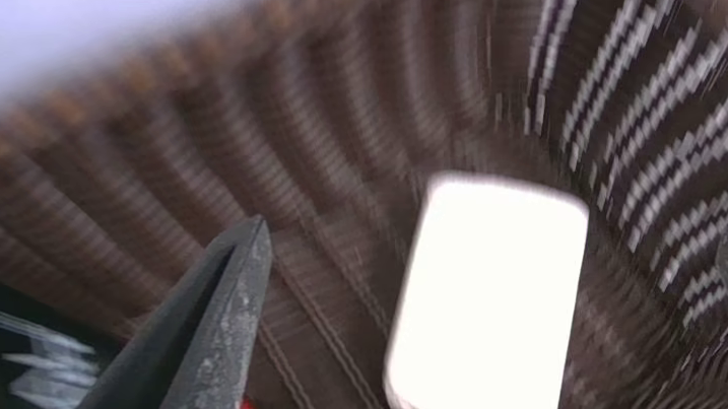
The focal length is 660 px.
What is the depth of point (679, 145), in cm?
21.9
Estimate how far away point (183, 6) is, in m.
0.176
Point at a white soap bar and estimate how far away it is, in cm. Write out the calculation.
Pixel: (490, 284)
Endpoints: (404, 287), (570, 322)
Size in pixels = sqrt((570 - 404)^2 + (322 - 287)^2) = 170 px
Physical size ≈ 5.9 cm
Distance from the camera = focal length * physical size / size in pixels = 660 * 5.9 / 170 = 22.9 cm
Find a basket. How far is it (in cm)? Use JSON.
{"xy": [527, 49], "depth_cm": 24.7}
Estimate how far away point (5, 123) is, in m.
0.169
